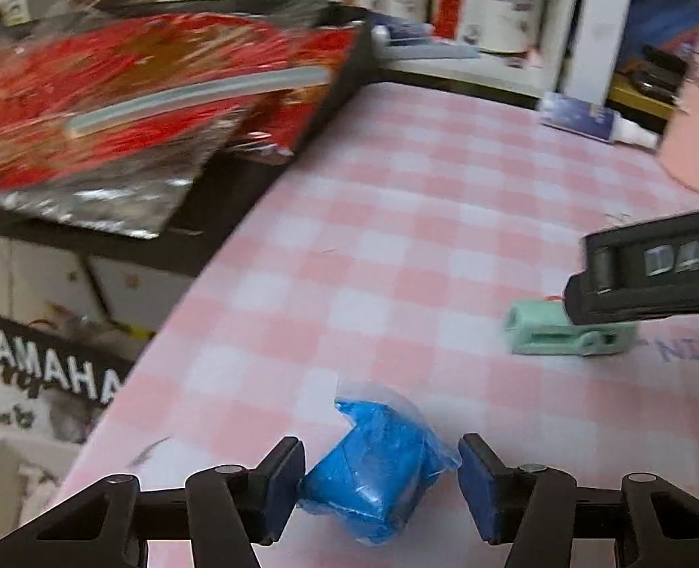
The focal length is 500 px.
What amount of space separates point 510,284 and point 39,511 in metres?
1.00

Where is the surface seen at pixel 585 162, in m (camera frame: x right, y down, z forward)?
(0.198, -0.107, 0.387)

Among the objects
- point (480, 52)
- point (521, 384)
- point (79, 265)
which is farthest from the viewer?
point (79, 265)

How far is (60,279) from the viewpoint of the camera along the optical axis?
100.5 centimetres

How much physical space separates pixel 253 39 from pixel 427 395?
0.33 meters

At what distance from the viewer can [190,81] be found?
0.33 m

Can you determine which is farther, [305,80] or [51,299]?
[51,299]

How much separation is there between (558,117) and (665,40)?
0.637ft

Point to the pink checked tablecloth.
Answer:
(417, 212)

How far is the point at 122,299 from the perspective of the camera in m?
1.03

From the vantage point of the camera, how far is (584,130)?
1.373ft

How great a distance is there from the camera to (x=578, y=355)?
0.755 feet

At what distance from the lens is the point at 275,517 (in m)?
0.10

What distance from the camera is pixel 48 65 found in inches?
15.36

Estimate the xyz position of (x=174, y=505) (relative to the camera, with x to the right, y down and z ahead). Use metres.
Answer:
(-0.037, 0.044, 0.091)

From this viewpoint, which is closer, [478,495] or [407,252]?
[478,495]

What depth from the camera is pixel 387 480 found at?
12.3cm

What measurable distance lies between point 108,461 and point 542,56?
61.4 cm
